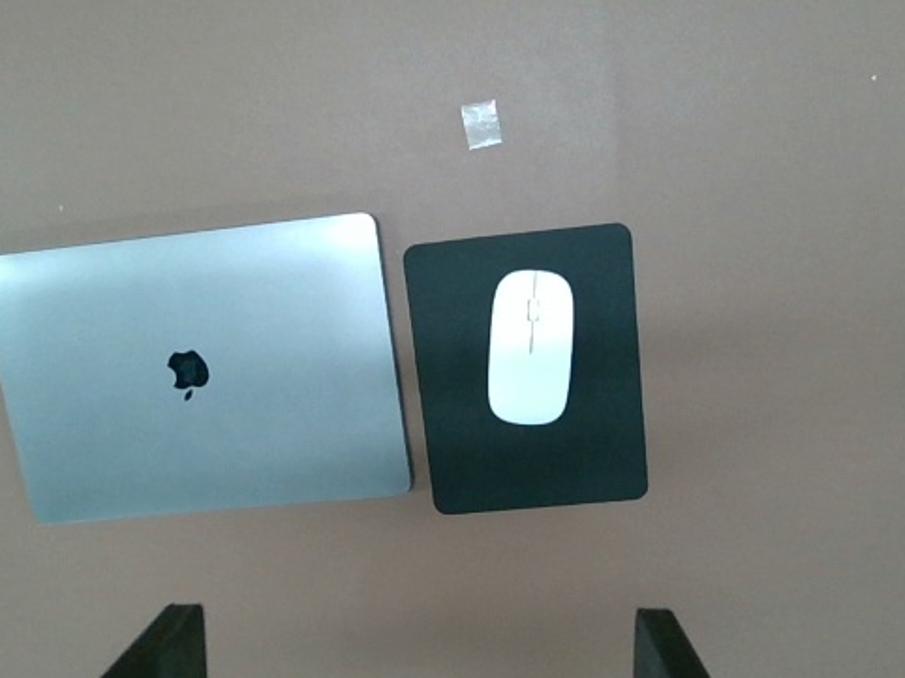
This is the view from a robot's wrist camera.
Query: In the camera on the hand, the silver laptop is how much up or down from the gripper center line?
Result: up: 0.5in
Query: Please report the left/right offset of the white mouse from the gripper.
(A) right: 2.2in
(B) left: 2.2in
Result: (A) right: 2.2in
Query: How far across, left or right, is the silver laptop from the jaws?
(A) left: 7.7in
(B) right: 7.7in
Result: (A) left: 7.7in
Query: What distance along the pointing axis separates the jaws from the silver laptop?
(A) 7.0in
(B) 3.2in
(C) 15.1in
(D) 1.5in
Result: (C) 15.1in
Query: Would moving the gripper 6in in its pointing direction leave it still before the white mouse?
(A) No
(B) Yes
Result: (B) Yes
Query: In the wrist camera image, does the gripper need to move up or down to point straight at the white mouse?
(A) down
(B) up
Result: (B) up
